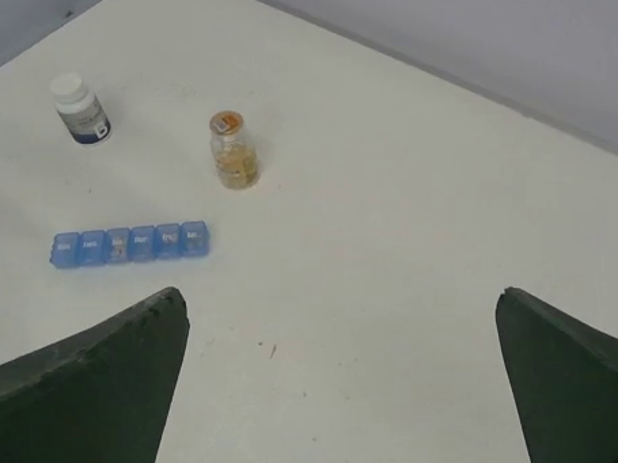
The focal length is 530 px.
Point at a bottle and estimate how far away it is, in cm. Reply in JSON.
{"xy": [76, 102], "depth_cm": 64.5}
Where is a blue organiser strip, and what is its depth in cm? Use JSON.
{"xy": [166, 241], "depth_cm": 59.6}
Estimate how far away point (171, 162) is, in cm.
68.5
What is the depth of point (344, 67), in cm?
78.8
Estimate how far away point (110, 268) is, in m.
0.598
